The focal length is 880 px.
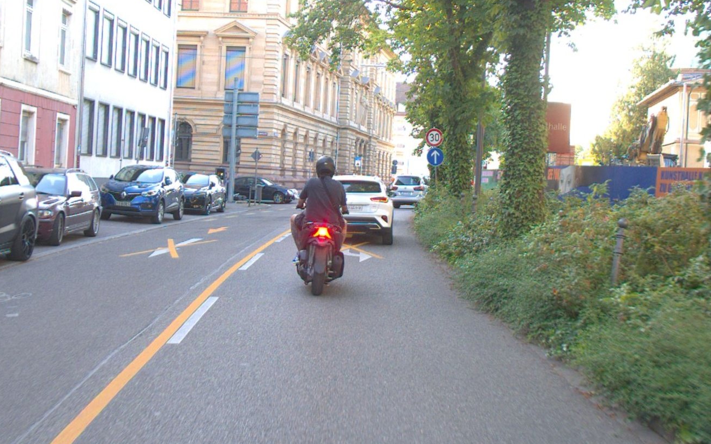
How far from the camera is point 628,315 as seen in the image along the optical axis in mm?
6766

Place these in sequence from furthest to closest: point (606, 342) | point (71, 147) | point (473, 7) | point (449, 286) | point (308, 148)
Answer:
1. point (308, 148)
2. point (71, 147)
3. point (473, 7)
4. point (449, 286)
5. point (606, 342)

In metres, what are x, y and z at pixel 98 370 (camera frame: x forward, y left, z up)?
(6.55, 1.91, -1.05)

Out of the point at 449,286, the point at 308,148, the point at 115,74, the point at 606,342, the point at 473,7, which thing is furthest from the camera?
the point at 308,148

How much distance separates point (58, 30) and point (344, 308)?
2250 centimetres

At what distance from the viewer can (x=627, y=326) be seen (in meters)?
6.99

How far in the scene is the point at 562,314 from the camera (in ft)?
27.1

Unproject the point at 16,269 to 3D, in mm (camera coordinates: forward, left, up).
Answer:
(12902, 5019, -677)

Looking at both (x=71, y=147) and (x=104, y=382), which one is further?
(x=71, y=147)

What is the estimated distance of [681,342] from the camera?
5397 mm

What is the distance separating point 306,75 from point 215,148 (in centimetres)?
1132

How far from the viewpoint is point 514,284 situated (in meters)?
8.59

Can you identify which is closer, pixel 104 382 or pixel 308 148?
pixel 104 382

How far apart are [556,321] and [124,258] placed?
29.3 ft

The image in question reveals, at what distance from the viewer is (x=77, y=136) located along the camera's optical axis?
31.5 m

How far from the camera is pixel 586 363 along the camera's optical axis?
7073mm

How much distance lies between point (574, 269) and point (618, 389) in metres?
2.13

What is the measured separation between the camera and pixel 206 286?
11608mm

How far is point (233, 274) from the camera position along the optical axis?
1298 centimetres

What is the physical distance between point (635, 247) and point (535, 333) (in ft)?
5.47

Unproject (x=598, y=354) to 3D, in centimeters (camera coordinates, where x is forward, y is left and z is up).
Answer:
(625, -169, -88)

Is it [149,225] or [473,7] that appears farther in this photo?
[149,225]

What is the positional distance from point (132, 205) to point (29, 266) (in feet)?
37.4
